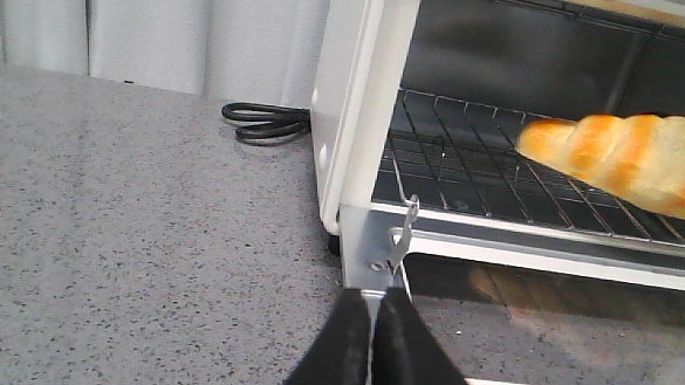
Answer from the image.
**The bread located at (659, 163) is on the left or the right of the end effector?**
right

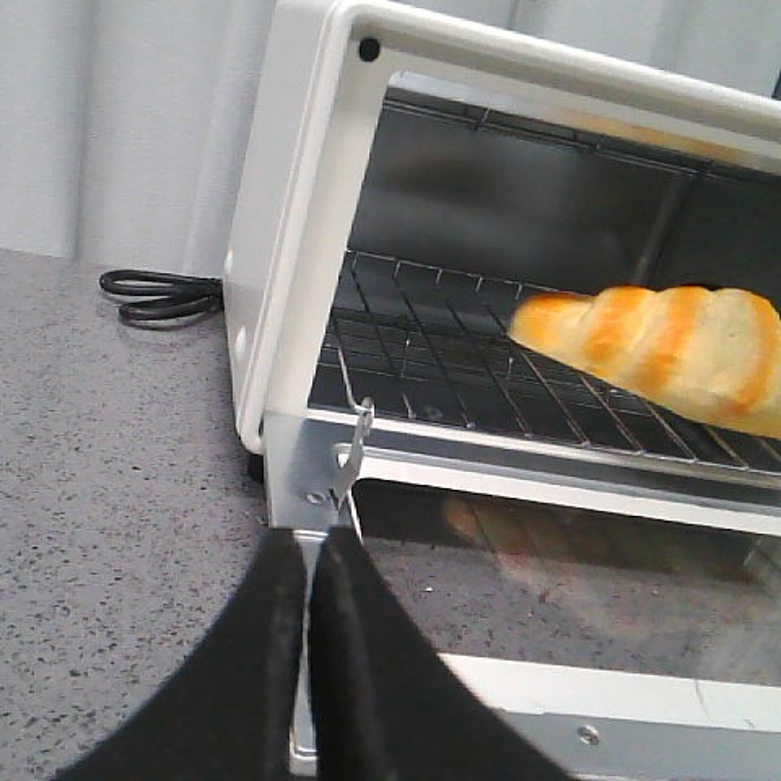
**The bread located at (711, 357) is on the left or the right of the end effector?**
right

